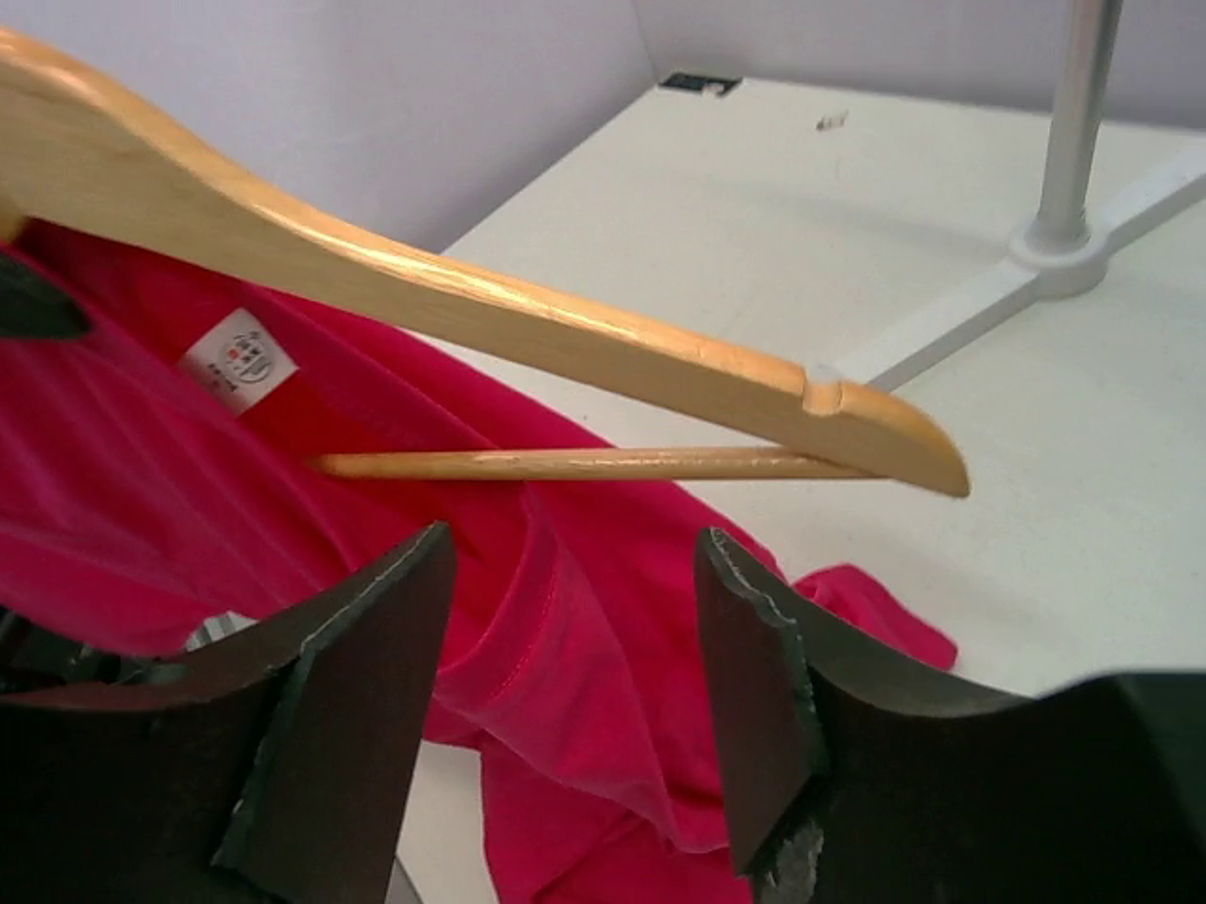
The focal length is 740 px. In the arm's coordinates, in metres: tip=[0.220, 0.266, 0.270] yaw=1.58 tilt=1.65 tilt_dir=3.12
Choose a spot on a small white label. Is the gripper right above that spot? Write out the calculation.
Small white label: at (236, 358)
Going straight down, the gripper lands at: (787, 880)
Gap right in the image ≈ -0.100 m
Gap up in the image ≈ 0.079 m
Image right, in the arm's axes = (cos(yaw), sin(yaw)) = (cos(1.58), sin(1.58)) = (-0.009, 1.000)
Image up, in the arm's axes = (-sin(yaw), cos(yaw)) = (-1.000, -0.009)
Move = gap right × image right + gap up × image up = -0.100 × (-0.009, 1.000) + 0.079 × (-1.000, -0.009) = (-0.078, -0.101) m
Goal = tip + move = (0.220, 0.266) + (-0.078, -0.101) = (0.142, 0.165) m
Length of the move = √((-0.078)² + (-0.101)²) = 0.128 m
Lined up (within 0.02 m)? 0.128 ≥ 0.02, so no
